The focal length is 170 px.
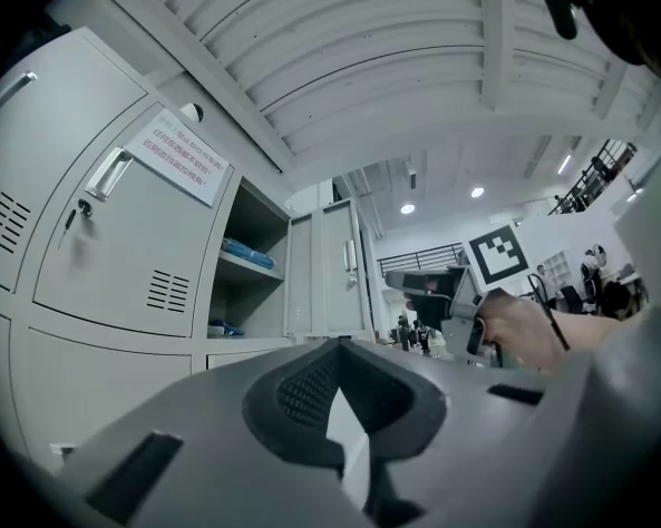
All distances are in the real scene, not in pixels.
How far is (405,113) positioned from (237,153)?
1291 millimetres

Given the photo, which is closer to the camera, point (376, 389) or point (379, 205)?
point (376, 389)

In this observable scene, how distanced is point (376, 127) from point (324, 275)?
4.350 feet

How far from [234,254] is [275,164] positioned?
125.6 centimetres

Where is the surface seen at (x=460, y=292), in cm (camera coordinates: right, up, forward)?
(13.9, -3.2, 15.2)

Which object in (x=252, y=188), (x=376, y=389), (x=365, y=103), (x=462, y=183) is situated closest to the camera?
(x=376, y=389)

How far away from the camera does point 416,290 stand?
0.672 ft

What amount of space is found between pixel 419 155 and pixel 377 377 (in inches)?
202.96

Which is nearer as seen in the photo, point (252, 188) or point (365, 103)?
point (252, 188)

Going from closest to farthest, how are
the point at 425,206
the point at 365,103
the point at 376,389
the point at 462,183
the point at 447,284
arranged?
the point at 376,389, the point at 447,284, the point at 365,103, the point at 462,183, the point at 425,206

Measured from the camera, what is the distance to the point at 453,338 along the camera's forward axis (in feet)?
0.554

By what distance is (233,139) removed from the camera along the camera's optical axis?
0.922 m

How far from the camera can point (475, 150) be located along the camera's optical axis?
10.107ft

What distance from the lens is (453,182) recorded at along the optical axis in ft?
13.873

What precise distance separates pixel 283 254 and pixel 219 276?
249 mm

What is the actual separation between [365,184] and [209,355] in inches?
196.62

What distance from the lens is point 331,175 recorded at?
4.553 ft

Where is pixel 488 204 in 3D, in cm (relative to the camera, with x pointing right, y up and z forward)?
(610.6, 226.6, 479.4)

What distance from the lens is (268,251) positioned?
677 millimetres

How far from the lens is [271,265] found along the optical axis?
0.558 m

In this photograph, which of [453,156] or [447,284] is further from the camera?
[453,156]

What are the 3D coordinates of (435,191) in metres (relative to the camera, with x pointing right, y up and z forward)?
(3.409, 2.374, 4.664)

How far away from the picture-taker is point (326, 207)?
1.853 feet
